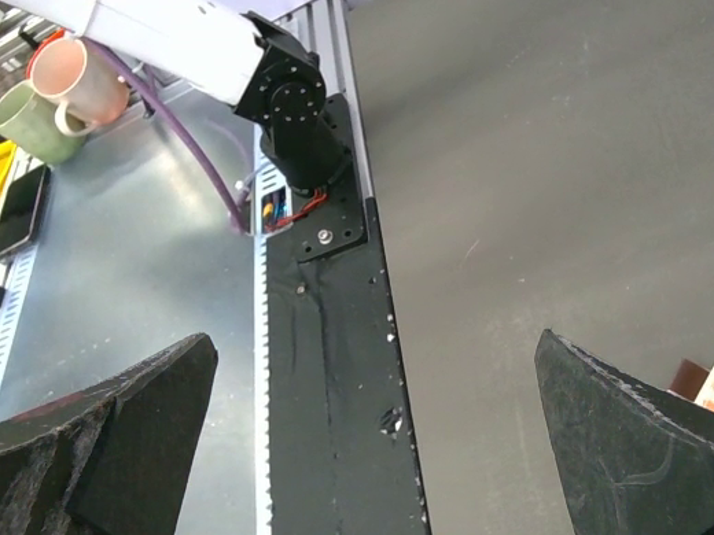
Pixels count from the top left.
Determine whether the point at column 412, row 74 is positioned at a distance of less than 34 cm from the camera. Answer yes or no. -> no
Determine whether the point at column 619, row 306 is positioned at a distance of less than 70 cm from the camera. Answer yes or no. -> yes
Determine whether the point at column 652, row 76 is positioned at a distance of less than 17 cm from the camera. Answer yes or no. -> no
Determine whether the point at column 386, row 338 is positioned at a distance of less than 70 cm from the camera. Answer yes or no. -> yes
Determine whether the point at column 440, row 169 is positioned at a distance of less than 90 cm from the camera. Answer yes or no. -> yes
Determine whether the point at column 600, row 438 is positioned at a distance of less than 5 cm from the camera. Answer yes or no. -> no
